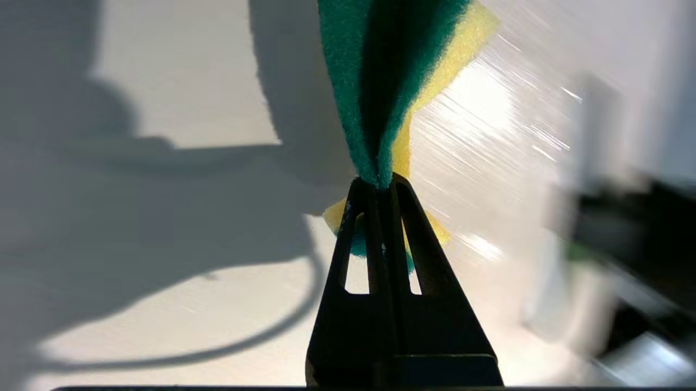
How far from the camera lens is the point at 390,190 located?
0.391ft
